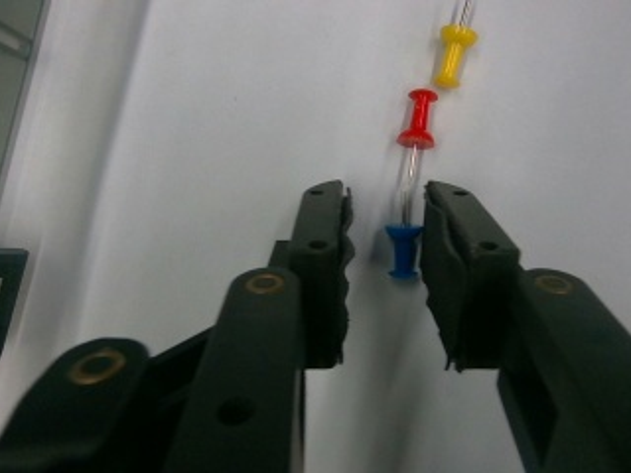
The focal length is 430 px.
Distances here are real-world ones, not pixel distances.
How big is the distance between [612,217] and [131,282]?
0.411 feet

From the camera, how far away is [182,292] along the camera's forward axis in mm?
113

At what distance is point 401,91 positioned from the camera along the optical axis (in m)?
0.106

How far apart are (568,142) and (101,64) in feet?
0.393

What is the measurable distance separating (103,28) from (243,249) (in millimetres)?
65

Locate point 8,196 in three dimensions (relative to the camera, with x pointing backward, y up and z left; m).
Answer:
(-0.114, 0.010, 0.076)

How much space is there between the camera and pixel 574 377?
45mm

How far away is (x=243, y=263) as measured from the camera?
0.111m

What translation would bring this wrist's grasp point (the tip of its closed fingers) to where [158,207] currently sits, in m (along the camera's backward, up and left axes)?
(-0.002, 0.009, 0.060)

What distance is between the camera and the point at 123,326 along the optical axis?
0.114 metres

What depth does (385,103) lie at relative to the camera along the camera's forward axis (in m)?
0.107

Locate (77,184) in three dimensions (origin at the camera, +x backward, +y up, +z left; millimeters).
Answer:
(-113, 13, 59)

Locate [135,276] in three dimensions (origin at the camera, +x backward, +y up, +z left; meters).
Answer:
(-0.113, -0.010, 0.046)

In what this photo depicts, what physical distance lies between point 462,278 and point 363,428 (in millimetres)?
63

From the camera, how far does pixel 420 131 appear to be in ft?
0.329

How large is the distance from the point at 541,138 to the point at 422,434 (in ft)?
0.273

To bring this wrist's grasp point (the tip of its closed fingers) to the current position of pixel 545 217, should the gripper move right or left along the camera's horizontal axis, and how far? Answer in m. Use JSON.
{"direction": "right", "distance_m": 0.039}

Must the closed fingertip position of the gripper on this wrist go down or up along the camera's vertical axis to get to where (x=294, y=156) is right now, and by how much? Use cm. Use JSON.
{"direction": "up", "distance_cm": 2.2}

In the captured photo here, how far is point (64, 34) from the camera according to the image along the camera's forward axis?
112mm

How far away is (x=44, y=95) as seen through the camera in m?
0.112

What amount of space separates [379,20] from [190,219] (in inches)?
2.72

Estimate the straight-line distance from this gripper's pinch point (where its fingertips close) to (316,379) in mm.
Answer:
40
